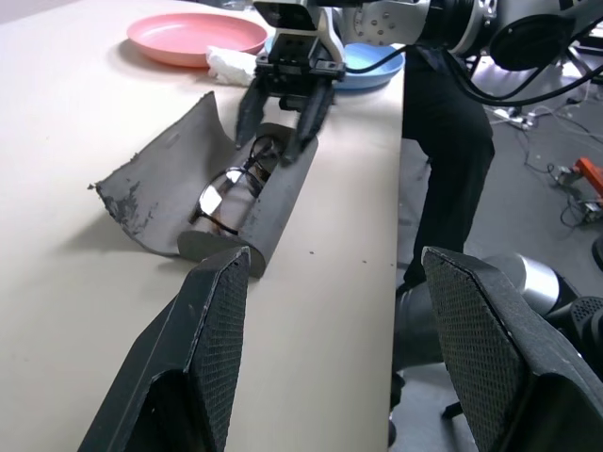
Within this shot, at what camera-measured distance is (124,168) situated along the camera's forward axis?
8.95 inches

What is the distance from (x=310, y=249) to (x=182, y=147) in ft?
0.411

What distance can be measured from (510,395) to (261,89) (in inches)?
12.87

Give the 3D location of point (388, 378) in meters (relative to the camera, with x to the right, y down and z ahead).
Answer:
(0.046, 0.080, 0.195)

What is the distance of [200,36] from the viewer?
57.8cm

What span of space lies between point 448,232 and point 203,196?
89.6 cm

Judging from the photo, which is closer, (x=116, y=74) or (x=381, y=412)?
(x=381, y=412)

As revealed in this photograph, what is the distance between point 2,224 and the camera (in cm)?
25.1

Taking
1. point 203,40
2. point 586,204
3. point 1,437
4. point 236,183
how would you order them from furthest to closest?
point 586,204
point 203,40
point 236,183
point 1,437

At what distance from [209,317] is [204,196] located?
0.221 meters

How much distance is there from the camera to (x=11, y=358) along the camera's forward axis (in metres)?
0.184

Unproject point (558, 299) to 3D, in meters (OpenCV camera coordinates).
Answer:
(0.262, 0.075, 0.374)

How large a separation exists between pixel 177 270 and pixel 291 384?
102mm

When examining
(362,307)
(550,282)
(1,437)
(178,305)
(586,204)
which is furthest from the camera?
(586,204)

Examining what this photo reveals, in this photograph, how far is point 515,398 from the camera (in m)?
0.061

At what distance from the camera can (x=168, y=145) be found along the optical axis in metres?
0.265

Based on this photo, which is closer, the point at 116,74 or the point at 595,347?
the point at 595,347

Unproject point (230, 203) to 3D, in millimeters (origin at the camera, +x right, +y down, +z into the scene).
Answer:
(-52, -17, 272)

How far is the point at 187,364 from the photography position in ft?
0.193

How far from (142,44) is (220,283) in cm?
49.1

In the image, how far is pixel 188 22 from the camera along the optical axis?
1.967ft

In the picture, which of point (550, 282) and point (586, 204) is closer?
point (550, 282)

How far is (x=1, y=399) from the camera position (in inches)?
6.66
